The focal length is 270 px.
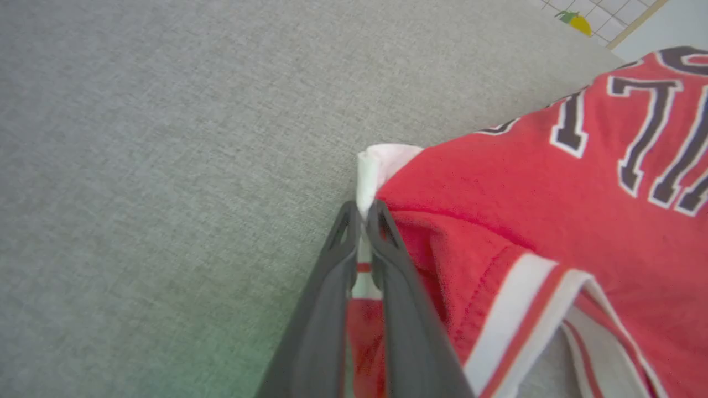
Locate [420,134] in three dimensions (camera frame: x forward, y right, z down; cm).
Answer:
(13.7, 3.4, -2.7)

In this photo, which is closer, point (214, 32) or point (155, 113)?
point (155, 113)

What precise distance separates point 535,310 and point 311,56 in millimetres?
145

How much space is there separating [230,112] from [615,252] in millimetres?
171

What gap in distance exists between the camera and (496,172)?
107 millimetres

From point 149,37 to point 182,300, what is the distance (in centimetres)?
12.3

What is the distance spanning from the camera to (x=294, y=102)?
0.128 meters

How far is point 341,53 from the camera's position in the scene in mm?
148

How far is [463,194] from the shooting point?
0.342 feet

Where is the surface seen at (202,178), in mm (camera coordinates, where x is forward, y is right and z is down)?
(105, -60, -4)

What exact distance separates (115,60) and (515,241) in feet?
0.609

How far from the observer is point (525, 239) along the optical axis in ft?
0.330

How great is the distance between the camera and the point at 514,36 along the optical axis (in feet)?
0.681

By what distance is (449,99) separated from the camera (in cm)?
15.2

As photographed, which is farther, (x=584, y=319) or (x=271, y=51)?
(x=271, y=51)

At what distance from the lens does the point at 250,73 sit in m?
0.129

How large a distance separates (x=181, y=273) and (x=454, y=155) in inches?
4.42

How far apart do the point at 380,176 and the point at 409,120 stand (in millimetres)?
46

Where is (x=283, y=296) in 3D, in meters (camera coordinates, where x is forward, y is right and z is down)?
(0.097, -0.025, 0.039)

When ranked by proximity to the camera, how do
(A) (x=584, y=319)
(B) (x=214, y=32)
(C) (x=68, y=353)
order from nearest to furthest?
(C) (x=68, y=353) → (A) (x=584, y=319) → (B) (x=214, y=32)

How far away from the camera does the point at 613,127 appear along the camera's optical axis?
0.114 meters

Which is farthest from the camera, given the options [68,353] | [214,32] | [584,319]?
[214,32]
